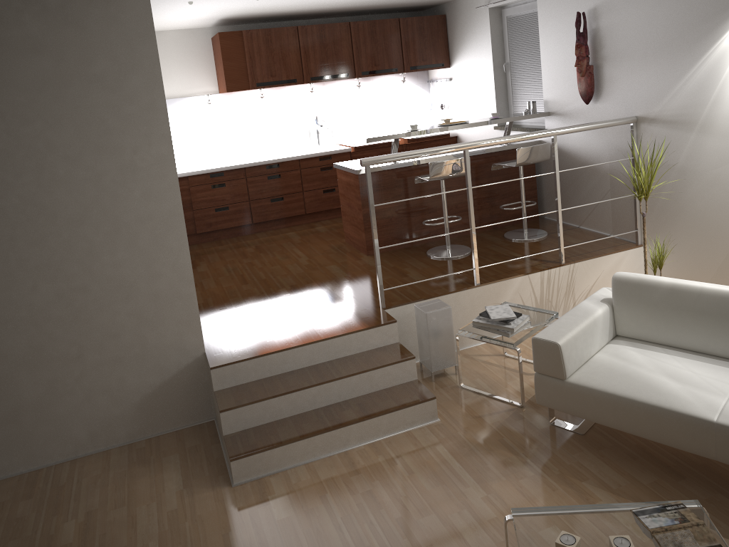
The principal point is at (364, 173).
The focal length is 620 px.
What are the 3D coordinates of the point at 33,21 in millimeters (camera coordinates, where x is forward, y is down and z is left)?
(3385, -825, 1796)

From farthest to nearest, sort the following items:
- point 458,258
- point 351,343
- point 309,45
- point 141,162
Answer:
point 309,45
point 458,258
point 351,343
point 141,162

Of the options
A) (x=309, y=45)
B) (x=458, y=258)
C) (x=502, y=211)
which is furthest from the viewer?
(x=309, y=45)

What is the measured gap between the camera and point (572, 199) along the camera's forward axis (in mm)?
5809

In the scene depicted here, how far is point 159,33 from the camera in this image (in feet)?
23.0

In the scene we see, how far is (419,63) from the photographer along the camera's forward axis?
7439 millimetres

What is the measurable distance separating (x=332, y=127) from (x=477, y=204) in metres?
2.51

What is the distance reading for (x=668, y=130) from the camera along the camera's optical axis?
464 cm

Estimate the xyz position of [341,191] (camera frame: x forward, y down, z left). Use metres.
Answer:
(6.05, 0.17, 0.22)

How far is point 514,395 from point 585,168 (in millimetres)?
2466

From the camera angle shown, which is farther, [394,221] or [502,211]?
[502,211]

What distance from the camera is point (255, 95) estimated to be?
24.4 feet

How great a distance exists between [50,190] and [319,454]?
210 centimetres

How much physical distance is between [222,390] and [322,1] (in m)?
3.76

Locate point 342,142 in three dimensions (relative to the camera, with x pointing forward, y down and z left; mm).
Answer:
(7864, -399, 283)

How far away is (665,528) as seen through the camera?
2.25 meters

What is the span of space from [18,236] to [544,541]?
3016 millimetres

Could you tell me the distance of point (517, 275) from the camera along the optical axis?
466 centimetres

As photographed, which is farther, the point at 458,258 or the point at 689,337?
the point at 458,258

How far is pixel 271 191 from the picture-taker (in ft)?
22.9

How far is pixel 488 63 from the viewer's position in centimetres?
680

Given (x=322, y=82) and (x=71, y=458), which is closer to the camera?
(x=71, y=458)

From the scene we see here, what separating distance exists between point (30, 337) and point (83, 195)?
33.8 inches
